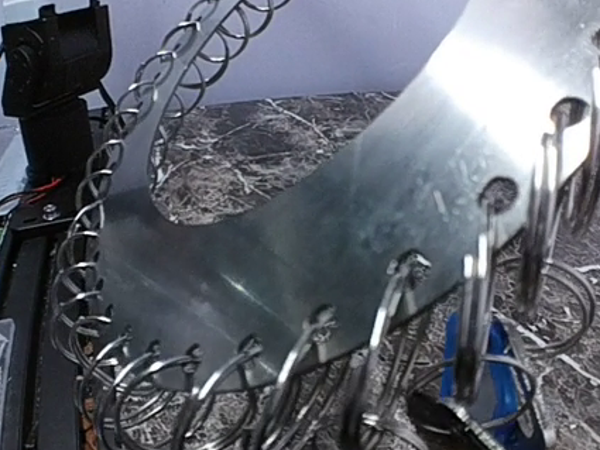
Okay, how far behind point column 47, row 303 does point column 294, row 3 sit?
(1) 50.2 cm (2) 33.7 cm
2
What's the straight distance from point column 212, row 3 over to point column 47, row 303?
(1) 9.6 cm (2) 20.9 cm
2
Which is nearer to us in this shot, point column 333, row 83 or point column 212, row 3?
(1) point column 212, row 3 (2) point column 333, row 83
1
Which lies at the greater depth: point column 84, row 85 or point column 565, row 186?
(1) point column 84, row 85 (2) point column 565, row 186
1
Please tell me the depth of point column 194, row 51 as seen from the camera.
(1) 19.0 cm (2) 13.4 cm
2
